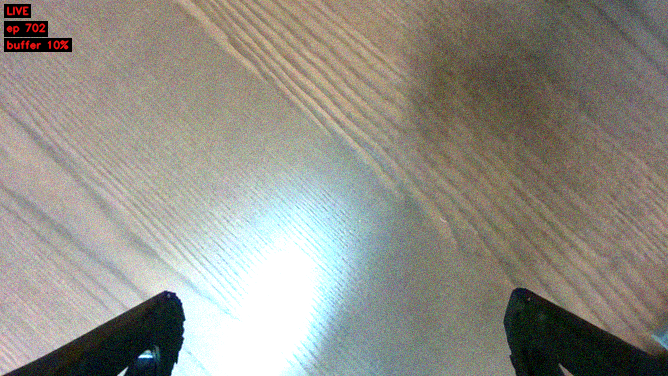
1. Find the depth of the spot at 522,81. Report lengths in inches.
10.3 in
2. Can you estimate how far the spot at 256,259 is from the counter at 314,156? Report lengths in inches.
4.2 in
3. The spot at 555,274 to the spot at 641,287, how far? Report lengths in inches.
2.5 in
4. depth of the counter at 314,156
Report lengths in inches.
11.4 in
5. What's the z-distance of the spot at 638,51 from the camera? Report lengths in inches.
9.8 in
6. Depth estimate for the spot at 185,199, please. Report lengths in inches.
12.2 in
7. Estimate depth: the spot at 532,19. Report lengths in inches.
10.1 in
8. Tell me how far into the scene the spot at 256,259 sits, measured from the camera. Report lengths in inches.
12.0 in
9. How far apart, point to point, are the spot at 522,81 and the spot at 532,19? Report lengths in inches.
1.9 in
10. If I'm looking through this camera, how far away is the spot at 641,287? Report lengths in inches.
10.4 in
